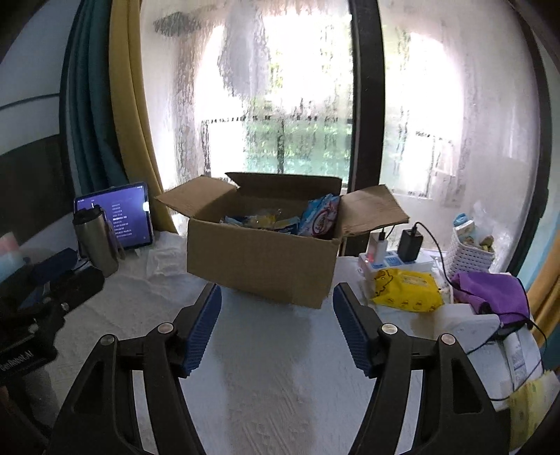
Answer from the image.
Ranking the point at (217, 111) and the point at (393, 262) by depth, the farther comes out as the point at (217, 111).
The camera is separated from the point at (114, 165) by 46.0 centimetres.
The distance separating the point at (114, 165) and the point at (393, 262) is roughly 75.8 centimetres.
